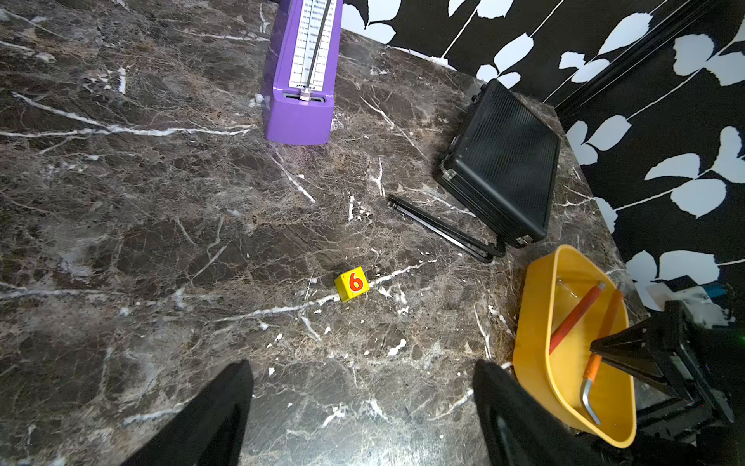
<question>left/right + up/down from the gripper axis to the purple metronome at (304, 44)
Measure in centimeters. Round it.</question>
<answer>7 centimeters left and 13 centimeters up</answer>
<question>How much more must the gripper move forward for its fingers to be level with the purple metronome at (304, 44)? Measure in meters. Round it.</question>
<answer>0.27 meters</answer>
